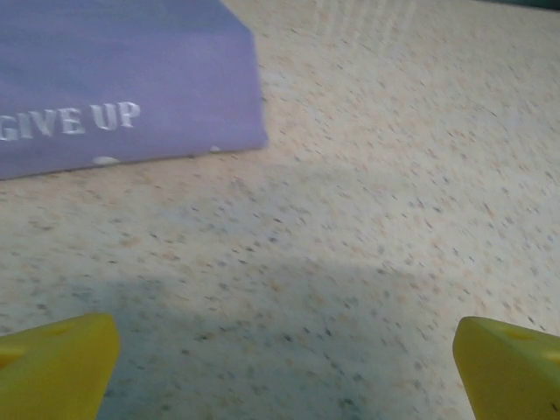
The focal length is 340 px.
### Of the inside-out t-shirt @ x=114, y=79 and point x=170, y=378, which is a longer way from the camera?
the inside-out t-shirt @ x=114, y=79

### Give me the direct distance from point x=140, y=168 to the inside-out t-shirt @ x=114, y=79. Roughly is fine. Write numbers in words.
five centimetres

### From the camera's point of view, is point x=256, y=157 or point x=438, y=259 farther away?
point x=256, y=157

